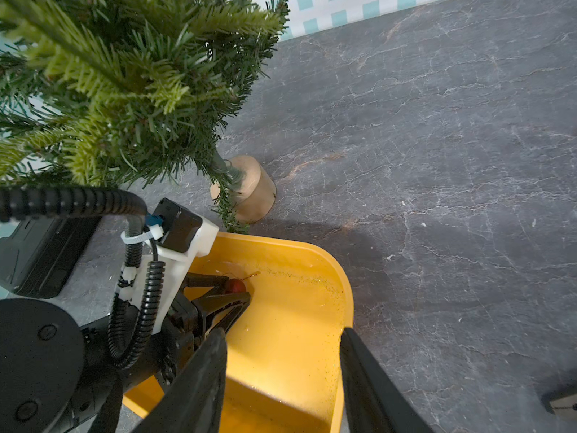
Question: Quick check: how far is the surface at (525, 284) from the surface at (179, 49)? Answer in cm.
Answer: Around 30.3 cm.

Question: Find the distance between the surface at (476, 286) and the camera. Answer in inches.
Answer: Around 8.7 in.

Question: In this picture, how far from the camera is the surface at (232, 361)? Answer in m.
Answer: Around 0.268 m.

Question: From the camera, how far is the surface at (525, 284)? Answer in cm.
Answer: Around 20.8 cm.

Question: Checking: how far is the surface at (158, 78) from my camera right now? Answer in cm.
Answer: Around 11.8 cm.

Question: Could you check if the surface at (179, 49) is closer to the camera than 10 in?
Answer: Yes.

